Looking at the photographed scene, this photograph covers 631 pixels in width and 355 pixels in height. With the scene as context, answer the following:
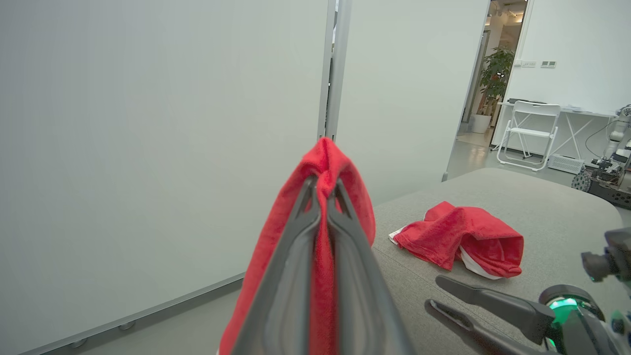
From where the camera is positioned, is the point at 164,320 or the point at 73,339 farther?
the point at 164,320

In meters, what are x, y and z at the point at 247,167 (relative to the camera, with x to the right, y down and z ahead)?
(-0.194, -0.011, 0.683)

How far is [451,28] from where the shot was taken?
108.4 cm

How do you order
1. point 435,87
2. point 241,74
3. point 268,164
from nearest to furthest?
1. point 241,74
2. point 268,164
3. point 435,87

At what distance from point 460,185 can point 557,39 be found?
11.653 feet

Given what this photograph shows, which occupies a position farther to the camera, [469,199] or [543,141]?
[543,141]

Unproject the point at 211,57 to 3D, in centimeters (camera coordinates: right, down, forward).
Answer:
(-22.5, -24.6, 51.1)

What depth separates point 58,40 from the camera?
358mm

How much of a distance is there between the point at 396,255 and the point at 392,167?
706 millimetres

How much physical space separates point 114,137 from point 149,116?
2.99 inches

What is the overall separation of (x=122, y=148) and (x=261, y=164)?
0.324 m

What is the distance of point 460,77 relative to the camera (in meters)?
1.304

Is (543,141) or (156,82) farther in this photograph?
(543,141)

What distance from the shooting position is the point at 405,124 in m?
1.099

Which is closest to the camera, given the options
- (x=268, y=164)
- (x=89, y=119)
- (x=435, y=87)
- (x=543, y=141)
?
(x=89, y=119)

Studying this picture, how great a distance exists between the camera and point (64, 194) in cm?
45.0

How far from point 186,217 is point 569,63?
4225 mm

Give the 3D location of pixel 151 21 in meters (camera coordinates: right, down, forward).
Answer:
(-0.301, -0.274, 0.424)

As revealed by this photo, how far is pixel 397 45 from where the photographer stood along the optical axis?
0.885 m

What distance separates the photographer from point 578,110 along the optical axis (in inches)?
102.43

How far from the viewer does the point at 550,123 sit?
2.863 m

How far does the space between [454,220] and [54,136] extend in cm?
73.1

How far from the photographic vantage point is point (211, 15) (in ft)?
1.566
